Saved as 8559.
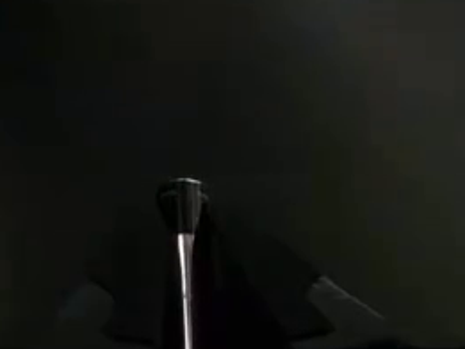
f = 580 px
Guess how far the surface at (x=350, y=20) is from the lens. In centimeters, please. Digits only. 21.1
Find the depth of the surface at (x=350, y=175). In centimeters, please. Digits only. 18.5
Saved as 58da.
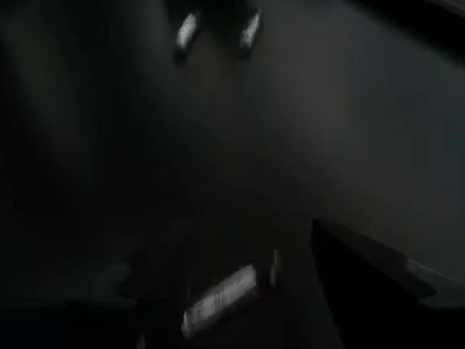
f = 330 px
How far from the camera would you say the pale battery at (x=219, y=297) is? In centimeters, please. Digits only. 12.2
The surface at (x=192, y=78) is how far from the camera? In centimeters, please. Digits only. 21.0
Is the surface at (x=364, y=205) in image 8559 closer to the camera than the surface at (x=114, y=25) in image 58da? Yes.
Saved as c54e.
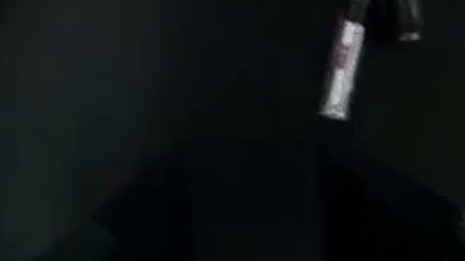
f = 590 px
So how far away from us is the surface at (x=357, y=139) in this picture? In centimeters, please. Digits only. 19.9
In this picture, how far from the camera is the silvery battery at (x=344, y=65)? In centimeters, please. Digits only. 19.4
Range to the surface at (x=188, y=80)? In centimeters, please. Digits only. 19.6
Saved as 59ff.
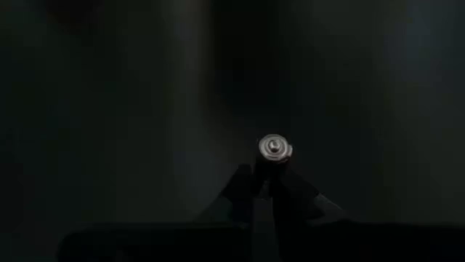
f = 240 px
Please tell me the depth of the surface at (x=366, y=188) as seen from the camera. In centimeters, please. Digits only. 21.7
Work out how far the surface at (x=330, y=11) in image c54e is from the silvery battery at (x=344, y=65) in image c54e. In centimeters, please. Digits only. 2.0
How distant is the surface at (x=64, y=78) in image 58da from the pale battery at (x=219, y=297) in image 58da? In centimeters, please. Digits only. 16.6
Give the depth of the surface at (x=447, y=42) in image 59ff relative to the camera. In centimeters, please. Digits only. 29.0
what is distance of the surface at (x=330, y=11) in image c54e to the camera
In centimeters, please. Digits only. 19.8
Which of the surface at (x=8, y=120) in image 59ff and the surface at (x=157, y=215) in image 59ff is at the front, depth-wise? surface at (x=157, y=215) in image 59ff
